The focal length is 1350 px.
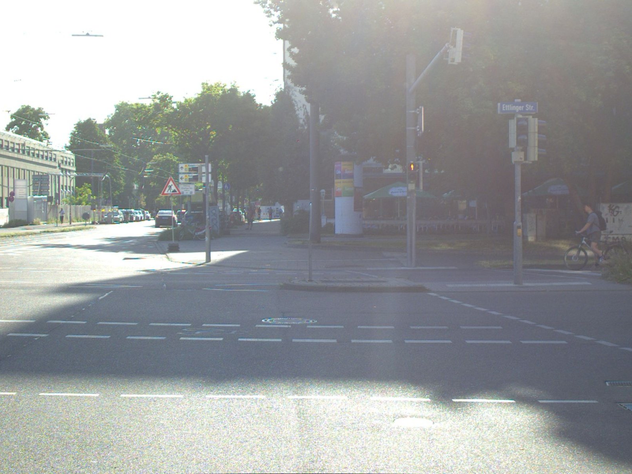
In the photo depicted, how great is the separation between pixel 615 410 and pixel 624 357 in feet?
13.2

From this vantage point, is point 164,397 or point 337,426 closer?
point 337,426

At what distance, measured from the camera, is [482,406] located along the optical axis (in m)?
11.4

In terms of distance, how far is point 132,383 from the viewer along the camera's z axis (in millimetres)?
12344

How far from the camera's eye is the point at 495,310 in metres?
20.9

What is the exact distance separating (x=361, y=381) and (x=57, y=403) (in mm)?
3090

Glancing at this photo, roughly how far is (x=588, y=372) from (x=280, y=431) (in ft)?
16.4

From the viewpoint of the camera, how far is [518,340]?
16735 mm

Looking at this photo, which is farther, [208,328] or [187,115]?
[187,115]

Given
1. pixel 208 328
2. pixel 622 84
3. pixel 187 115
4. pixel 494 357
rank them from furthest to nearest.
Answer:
pixel 187 115
pixel 622 84
pixel 208 328
pixel 494 357

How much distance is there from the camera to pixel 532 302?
22.1 meters

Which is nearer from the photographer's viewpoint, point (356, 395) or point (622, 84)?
point (356, 395)

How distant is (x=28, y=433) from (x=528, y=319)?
1123 centimetres

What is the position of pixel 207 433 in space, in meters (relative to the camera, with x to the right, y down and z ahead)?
(-0.78, 1.40, 9.67)

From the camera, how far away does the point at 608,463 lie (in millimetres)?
8841

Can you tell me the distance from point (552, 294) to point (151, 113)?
57.5 meters

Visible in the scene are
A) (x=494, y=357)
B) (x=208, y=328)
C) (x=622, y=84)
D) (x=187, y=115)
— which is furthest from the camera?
(x=187, y=115)

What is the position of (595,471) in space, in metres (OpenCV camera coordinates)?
(1.75, 1.45, 8.48)

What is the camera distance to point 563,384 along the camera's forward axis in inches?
503

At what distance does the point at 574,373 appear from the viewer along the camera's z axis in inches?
539

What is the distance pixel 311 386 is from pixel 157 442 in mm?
3021

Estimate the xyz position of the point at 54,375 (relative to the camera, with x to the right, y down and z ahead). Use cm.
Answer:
(-248, 130, 1283)

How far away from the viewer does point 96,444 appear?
9.16m
